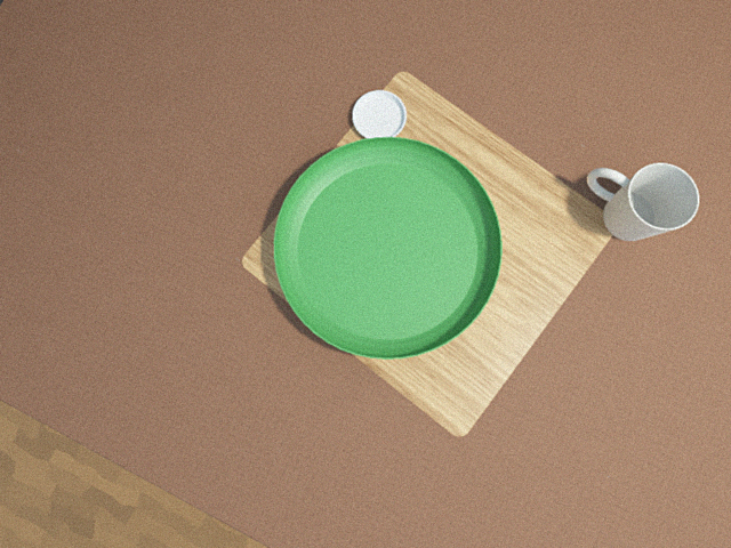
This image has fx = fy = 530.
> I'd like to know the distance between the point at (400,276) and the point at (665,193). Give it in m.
0.320 meters.
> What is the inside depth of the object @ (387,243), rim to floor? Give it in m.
0.028 meters.
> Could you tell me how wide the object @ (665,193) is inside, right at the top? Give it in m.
0.072 meters.
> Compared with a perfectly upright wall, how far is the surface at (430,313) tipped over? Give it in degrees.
90°.
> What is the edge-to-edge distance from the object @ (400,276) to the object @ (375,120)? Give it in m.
0.013 meters.
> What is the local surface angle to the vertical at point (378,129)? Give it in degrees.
90°.
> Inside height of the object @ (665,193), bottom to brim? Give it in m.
0.076 meters.
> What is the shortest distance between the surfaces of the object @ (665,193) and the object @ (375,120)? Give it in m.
0.225 meters.
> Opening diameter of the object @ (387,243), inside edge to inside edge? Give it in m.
0.259 meters.
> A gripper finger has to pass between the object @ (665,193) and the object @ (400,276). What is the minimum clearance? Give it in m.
0.113 meters.
